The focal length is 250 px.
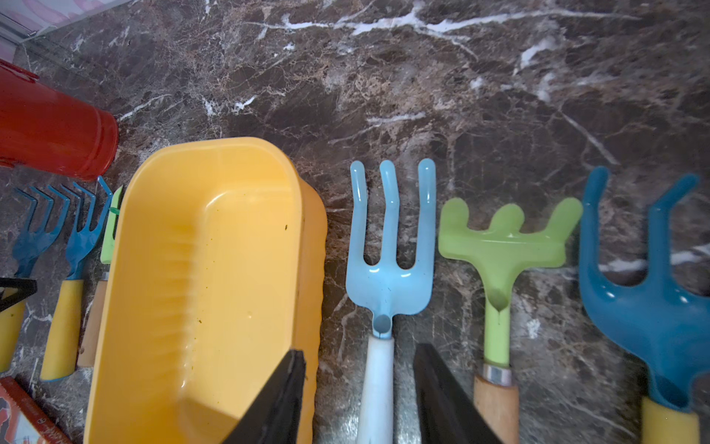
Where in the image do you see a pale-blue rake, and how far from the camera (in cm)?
(388,277), 18.0 cm

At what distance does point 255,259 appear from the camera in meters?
0.225

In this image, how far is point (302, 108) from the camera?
0.769 ft

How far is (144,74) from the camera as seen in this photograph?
12.81 inches

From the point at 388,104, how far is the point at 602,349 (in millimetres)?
207

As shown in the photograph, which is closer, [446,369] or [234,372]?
[446,369]

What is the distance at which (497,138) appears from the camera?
6.94 inches

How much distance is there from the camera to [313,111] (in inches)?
9.06

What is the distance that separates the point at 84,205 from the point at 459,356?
47.5 cm

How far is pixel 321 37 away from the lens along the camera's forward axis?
23.8 centimetres

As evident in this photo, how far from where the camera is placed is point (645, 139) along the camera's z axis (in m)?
0.150

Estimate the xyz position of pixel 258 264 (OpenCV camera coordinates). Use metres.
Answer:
(-0.084, 0.035, 0.224)

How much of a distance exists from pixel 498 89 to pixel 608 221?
0.348ft

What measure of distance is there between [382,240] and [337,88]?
5.30 inches

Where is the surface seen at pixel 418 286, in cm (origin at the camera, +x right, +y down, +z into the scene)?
(4.6, 4.1, 17.1)

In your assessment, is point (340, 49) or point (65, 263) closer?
point (340, 49)

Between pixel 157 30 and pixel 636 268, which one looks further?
pixel 157 30

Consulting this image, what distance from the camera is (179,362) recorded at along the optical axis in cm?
22.4
